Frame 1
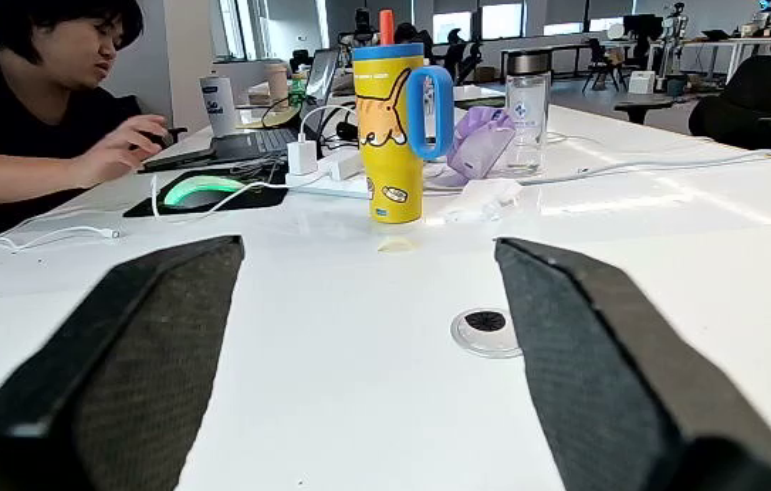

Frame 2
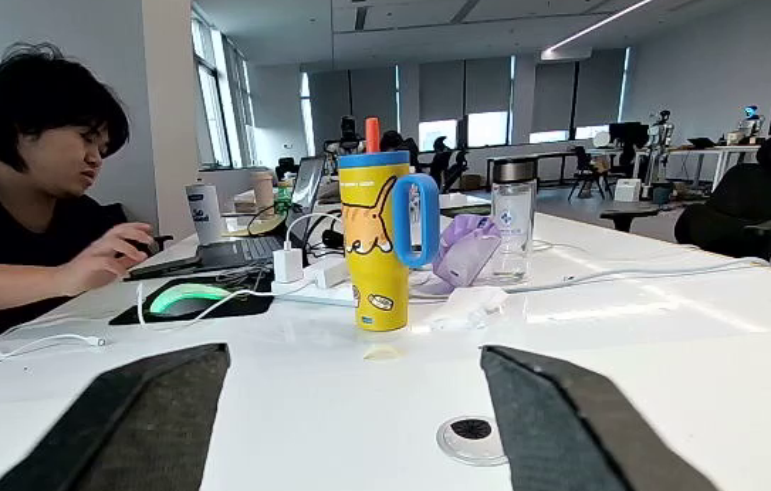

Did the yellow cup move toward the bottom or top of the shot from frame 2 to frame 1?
Top.
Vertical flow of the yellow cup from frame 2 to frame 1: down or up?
Up.
